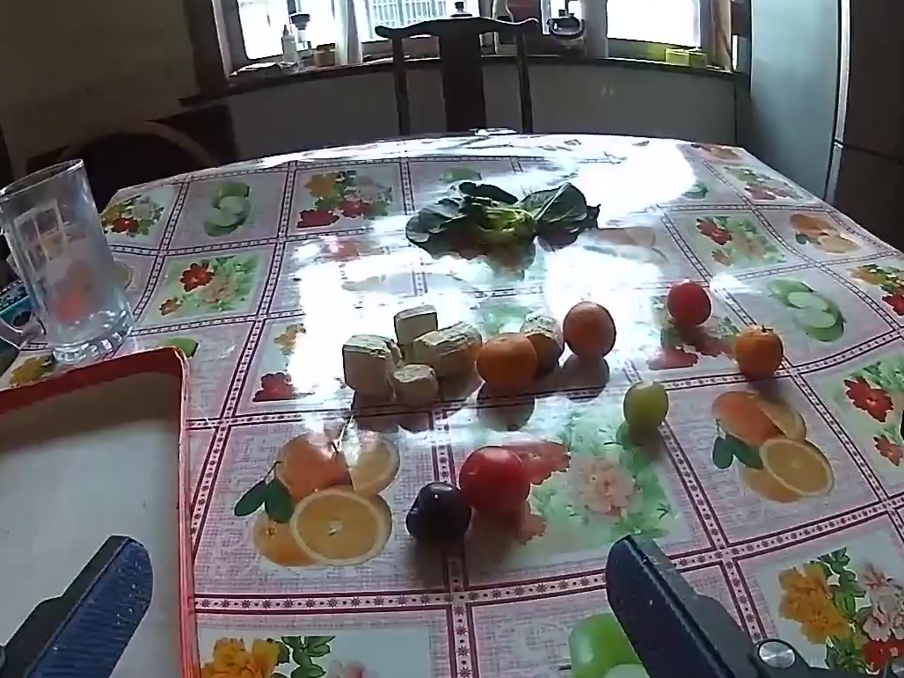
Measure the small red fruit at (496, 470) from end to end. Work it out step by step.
Physical span ≈ 3.0 cm
Edges: (486, 512), (503, 447)
Span in the image = sqrt((503 - 486)^2 + (512 - 447)^2) = 67 px
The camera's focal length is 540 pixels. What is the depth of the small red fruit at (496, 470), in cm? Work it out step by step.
Distance from the camera = focal length * physical span / span in the image = 540 * 3.0 / 67 = 24.2 cm
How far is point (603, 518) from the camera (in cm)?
22.9
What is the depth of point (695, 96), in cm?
140.7
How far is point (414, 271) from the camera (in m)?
0.439
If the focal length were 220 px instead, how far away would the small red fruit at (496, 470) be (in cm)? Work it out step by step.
Distance from the camera = focal length * physical span / span in the image = 220 * 3.0 / 67 = 9.9 cm
